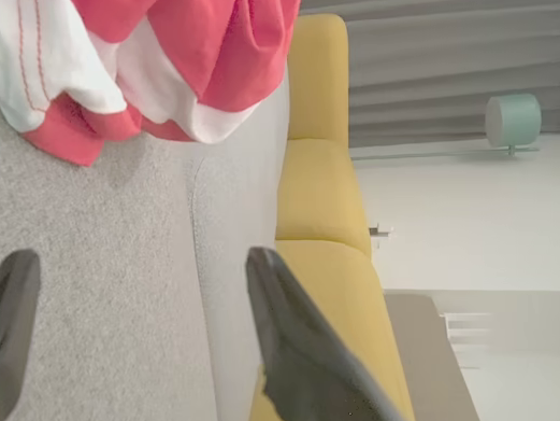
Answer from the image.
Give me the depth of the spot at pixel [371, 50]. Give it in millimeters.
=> About 3657 mm
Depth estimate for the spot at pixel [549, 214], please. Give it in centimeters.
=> About 271.3 cm
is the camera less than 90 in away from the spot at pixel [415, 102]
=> Nope
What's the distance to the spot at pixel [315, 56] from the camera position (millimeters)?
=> About 2802 mm
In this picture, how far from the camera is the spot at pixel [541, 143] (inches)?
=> About 146.5 in
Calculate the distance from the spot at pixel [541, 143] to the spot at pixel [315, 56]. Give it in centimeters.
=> About 171.0 cm
